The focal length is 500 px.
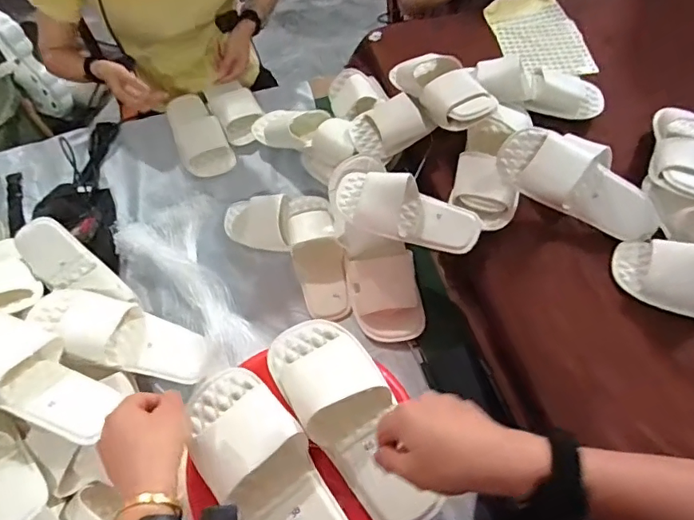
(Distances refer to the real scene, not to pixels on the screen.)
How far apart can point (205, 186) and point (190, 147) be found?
9.6cm

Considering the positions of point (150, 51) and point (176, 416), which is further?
point (150, 51)

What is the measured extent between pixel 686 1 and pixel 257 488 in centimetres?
124.1

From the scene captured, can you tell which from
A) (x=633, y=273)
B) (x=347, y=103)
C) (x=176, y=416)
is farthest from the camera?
(x=347, y=103)

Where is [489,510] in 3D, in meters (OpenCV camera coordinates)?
(0.106, 0.186, 0.374)

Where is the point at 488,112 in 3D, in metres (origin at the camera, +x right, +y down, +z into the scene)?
(0.228, -0.239, 0.809)

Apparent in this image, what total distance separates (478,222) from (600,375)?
0.911 feet

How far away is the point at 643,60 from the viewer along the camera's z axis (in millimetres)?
1151

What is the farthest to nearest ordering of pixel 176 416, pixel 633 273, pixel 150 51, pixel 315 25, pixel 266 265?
1. pixel 315 25
2. pixel 150 51
3. pixel 266 265
4. pixel 633 273
5. pixel 176 416

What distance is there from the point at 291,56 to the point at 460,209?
1521 millimetres

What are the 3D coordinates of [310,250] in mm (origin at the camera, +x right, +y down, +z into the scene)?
(-74, -19, 1009)

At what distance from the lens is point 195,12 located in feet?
3.65

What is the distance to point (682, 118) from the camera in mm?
827

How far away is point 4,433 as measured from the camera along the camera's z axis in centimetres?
65.6

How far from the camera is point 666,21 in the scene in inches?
41.85

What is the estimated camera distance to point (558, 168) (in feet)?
2.52

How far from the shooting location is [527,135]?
790 mm

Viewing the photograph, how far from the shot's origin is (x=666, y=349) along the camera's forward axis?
70.4 cm

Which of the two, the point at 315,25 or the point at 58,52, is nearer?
the point at 58,52

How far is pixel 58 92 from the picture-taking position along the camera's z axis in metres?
1.31

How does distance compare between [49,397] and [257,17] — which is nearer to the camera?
[49,397]

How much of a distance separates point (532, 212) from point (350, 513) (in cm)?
54.3

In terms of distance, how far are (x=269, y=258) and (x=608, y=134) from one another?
65.0 centimetres
